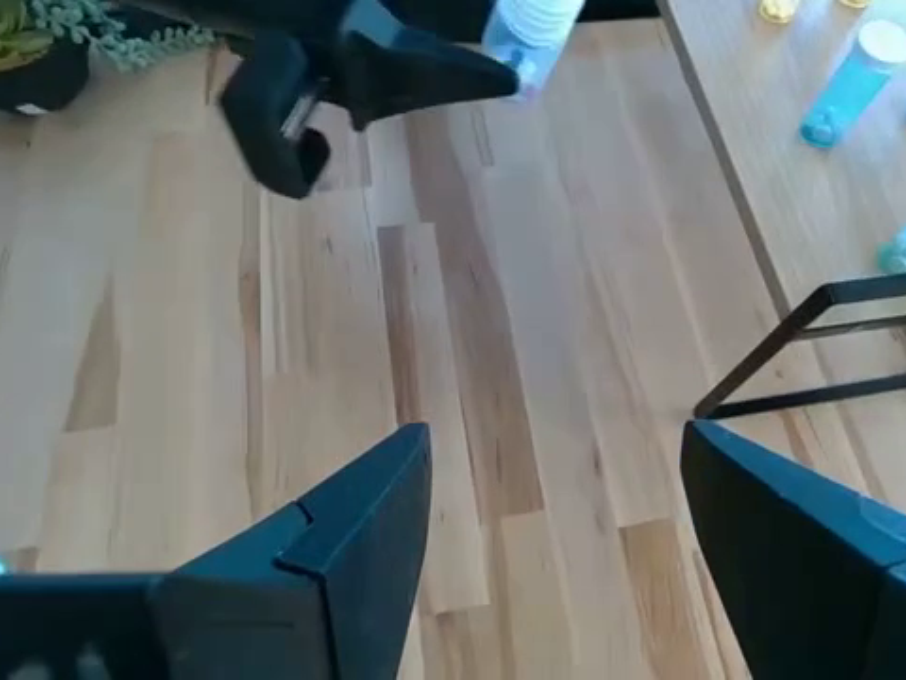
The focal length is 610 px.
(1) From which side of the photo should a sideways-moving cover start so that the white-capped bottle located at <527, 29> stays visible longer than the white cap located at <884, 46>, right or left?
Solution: right
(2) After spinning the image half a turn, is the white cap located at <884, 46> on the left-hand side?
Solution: yes
